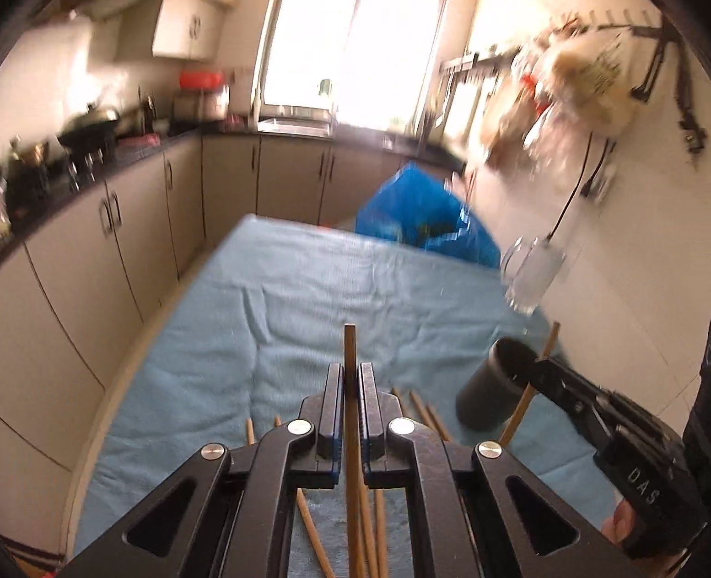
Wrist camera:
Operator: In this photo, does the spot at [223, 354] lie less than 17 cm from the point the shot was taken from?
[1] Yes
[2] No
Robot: 2
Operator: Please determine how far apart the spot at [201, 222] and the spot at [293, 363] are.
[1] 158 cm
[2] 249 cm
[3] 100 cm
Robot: 1
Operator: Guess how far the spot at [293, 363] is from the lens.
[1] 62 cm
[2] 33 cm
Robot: 2
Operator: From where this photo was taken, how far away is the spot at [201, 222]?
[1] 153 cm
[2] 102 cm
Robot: 1
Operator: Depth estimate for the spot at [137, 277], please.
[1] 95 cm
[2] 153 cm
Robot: 1
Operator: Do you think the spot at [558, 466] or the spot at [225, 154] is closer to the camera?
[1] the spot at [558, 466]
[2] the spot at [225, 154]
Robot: 1
